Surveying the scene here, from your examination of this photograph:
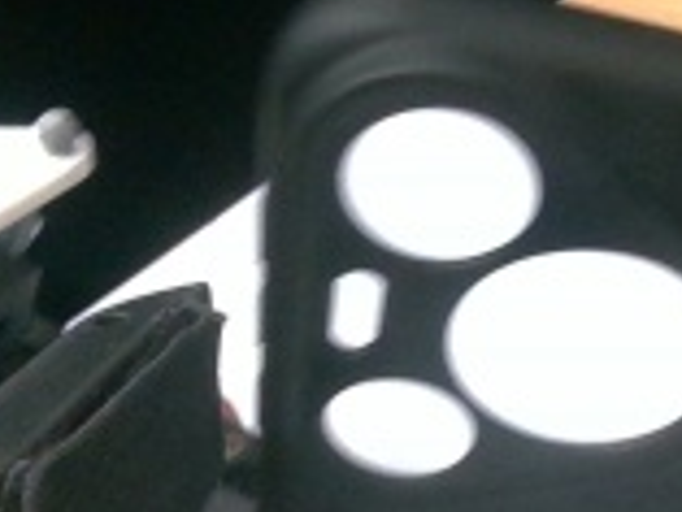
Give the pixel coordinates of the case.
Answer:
(614, 418)

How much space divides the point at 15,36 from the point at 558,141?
0.954 m

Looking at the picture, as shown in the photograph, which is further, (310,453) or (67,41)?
(67,41)

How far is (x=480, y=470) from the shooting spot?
117mm

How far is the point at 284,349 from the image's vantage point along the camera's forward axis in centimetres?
11.5

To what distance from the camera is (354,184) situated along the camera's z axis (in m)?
0.099

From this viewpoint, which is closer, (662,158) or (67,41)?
(662,158)

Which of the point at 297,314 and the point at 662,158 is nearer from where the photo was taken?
the point at 662,158

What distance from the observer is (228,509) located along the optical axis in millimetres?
182

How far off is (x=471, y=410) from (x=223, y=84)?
105.3cm

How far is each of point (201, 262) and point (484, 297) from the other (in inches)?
17.17

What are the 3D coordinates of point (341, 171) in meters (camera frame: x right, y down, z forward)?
(0.000, -0.009, 0.098)

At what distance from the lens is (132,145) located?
1073 millimetres

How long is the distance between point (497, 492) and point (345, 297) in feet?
0.111

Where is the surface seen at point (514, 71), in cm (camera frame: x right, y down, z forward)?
(1.7, -1.8, 8.9)

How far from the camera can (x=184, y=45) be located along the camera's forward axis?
3.570 ft

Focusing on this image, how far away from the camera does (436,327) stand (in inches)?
4.20

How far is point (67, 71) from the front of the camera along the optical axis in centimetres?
100.8
